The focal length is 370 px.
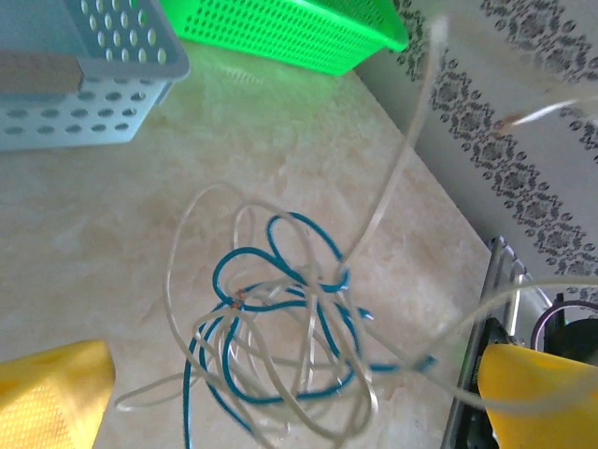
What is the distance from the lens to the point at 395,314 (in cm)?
36.0

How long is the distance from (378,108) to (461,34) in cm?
16.3

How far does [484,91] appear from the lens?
0.560m

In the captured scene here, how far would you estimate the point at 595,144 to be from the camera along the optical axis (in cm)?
51.4

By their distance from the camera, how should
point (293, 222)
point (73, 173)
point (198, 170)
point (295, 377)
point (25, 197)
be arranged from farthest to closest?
1. point (293, 222)
2. point (198, 170)
3. point (295, 377)
4. point (73, 173)
5. point (25, 197)

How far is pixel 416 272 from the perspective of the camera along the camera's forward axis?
0.418 m

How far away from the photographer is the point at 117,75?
0.579ft

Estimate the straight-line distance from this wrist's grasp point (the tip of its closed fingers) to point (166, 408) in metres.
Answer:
0.143

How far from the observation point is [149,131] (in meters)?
0.278

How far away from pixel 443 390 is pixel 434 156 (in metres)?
0.414

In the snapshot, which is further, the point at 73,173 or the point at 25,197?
the point at 73,173

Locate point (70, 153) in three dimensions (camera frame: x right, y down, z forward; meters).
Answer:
(-0.141, -0.047, 0.232)

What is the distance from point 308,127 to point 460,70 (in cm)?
31.3

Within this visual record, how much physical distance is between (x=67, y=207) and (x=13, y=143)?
4.3 cm

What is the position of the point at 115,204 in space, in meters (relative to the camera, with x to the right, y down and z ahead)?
(-0.114, -0.015, 0.235)

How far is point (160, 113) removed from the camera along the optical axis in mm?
292

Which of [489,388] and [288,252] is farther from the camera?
[288,252]

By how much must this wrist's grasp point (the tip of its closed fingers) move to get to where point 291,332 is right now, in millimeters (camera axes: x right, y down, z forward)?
(-2, 44, 180)

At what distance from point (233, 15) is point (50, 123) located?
19.8 cm

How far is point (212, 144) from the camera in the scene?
1.026 feet

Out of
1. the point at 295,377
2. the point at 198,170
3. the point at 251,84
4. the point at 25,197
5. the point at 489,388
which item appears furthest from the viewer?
the point at 251,84

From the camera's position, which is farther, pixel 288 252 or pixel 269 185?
pixel 269 185

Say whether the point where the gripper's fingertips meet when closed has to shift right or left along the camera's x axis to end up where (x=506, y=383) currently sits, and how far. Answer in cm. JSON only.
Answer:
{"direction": "right", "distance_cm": 4.9}

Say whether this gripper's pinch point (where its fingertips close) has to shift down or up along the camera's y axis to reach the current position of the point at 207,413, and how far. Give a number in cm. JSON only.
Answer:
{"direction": "down", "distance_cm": 7.4}

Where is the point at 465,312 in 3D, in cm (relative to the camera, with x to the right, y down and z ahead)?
(21.1, 10.4, 44.5)

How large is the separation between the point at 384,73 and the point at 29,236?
58.9 cm

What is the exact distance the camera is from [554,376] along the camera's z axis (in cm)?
7.3
